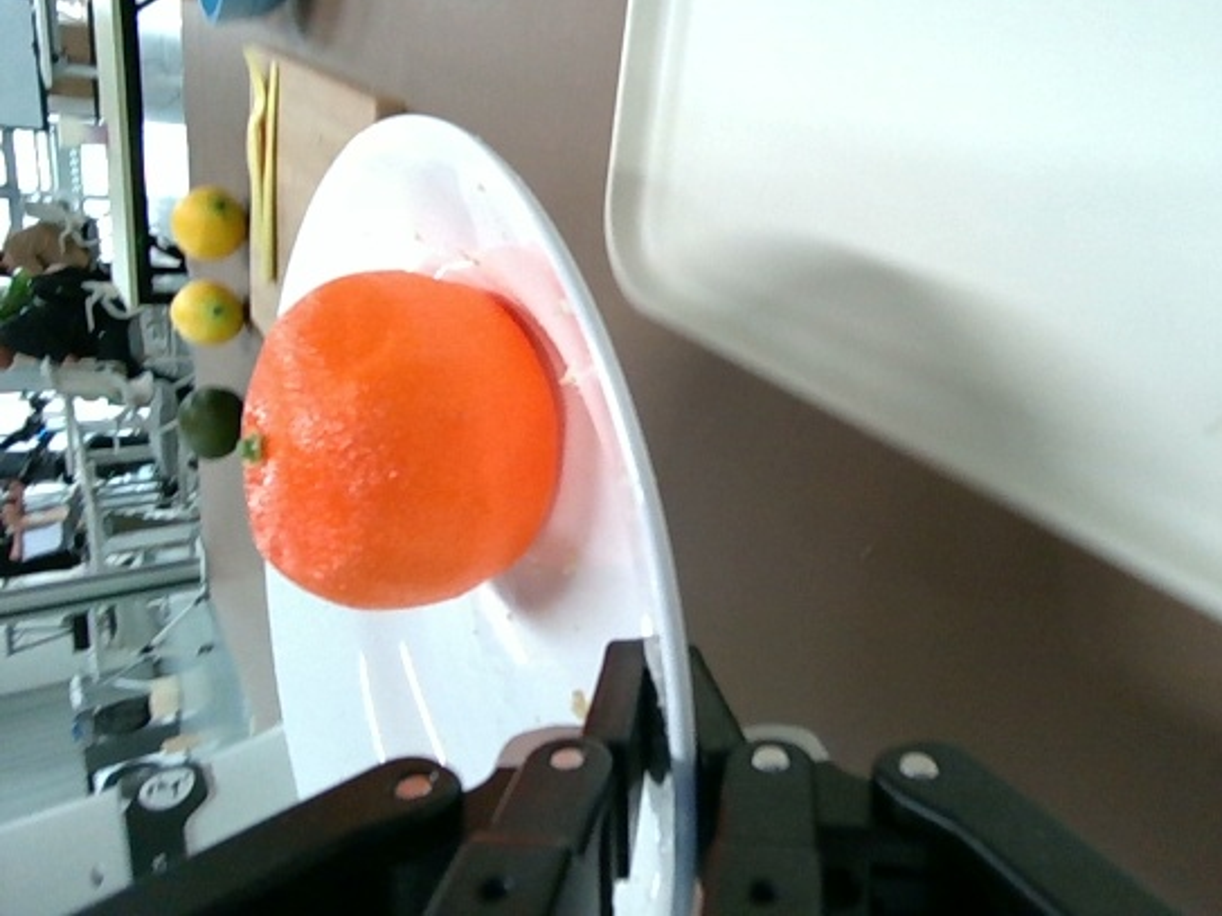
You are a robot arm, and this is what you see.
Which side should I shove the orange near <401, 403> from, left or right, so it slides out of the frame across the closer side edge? right
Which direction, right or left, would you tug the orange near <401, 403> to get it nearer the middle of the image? right
